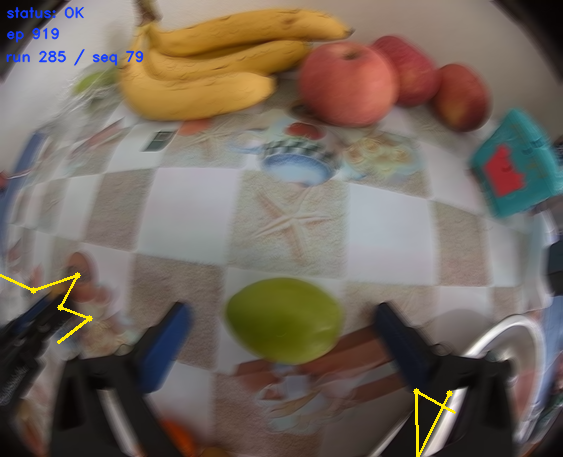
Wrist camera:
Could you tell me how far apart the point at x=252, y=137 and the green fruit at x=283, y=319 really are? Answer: Around 12.1 centimetres
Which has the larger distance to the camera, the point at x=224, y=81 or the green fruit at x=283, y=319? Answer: The point at x=224, y=81
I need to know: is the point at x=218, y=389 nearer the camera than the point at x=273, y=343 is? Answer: No
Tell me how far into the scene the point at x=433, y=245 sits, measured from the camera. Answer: Around 11.7 centimetres
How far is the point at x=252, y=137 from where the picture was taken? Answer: Around 13.8 centimetres
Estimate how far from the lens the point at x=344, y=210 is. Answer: Around 12.3 centimetres
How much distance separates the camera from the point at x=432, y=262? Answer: Around 11.4 centimetres
